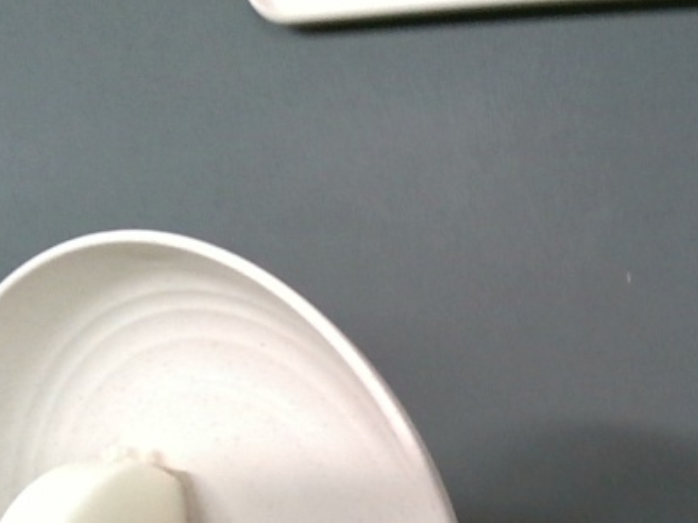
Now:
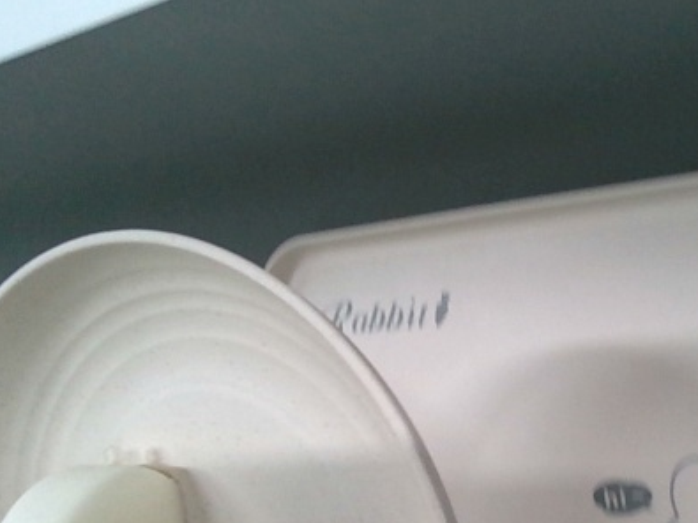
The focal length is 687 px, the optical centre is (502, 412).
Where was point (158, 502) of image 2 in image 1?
moved
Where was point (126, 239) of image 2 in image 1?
moved
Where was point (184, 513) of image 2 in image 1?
moved
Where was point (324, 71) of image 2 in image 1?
out of view
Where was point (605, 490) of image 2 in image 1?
out of view
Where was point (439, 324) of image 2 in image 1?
out of view
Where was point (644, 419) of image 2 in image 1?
out of view
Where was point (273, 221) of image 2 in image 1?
out of view
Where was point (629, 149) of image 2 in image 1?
out of view
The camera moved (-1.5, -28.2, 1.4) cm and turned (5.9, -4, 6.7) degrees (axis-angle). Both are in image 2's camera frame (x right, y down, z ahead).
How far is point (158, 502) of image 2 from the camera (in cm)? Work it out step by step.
Match in image 1: it moved, so can't triangulate
Estimated depth ≈ 17.8 cm
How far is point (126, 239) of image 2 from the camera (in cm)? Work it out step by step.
Match in image 1: it moved, so can't triangulate
Estimated depth ≈ 16.0 cm
